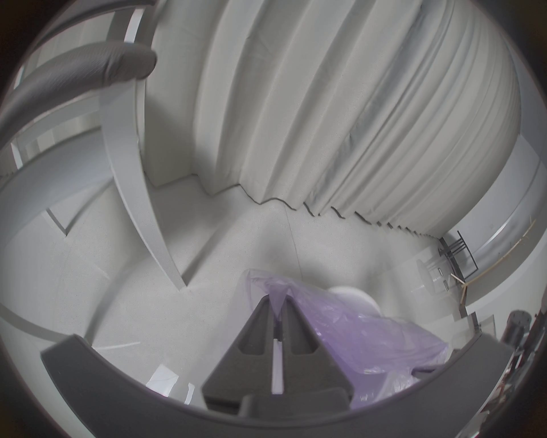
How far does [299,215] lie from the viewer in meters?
0.70

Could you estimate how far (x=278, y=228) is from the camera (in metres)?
0.60

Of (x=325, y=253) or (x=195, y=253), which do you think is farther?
(x=325, y=253)

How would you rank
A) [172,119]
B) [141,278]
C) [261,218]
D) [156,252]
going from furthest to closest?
[261,218], [172,119], [141,278], [156,252]

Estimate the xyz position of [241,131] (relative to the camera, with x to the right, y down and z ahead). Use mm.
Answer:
(-106, -296, 448)

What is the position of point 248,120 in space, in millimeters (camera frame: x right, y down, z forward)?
(-82, -327, 426)

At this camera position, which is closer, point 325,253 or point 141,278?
point 141,278

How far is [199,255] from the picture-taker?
1.344 feet

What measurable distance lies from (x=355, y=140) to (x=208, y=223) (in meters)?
0.60

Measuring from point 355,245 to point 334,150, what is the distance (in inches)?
19.50

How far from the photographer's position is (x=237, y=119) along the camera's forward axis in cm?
39.1

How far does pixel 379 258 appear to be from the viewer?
723mm

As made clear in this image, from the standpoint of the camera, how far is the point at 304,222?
0.68 metres

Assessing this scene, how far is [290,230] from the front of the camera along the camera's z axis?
61.2 cm

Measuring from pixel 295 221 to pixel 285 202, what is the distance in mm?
101

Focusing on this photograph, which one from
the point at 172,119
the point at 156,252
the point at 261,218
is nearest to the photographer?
the point at 156,252

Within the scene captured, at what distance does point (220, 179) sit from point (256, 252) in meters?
0.30

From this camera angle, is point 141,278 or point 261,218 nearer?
point 141,278

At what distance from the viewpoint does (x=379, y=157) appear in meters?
0.56

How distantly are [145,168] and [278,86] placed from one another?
1.795 feet

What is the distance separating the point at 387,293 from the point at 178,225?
0.96 m

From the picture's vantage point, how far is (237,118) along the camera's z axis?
387mm

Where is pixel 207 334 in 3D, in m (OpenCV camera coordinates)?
(-0.161, 0.279, 0.286)
